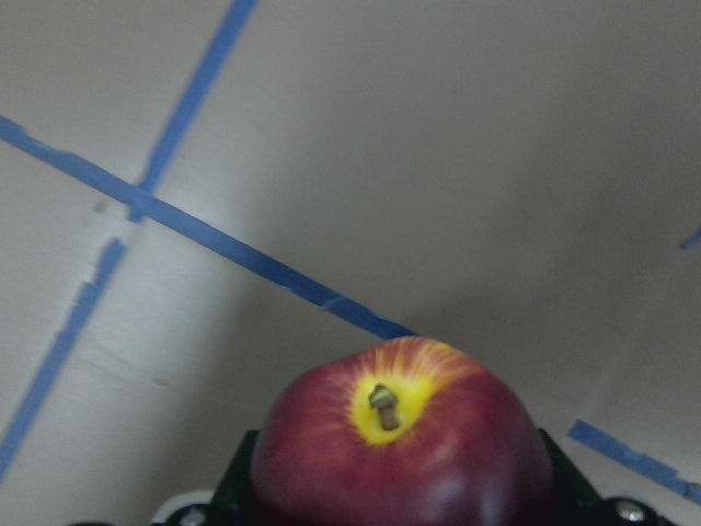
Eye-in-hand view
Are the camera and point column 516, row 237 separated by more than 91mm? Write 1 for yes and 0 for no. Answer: 1
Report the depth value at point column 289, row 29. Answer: 210mm
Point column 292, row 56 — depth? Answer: 211mm
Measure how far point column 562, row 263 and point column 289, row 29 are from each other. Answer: 153mm
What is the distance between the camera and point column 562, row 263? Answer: 221mm
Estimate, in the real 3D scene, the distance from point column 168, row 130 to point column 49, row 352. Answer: 110mm
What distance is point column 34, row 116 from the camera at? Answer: 213mm
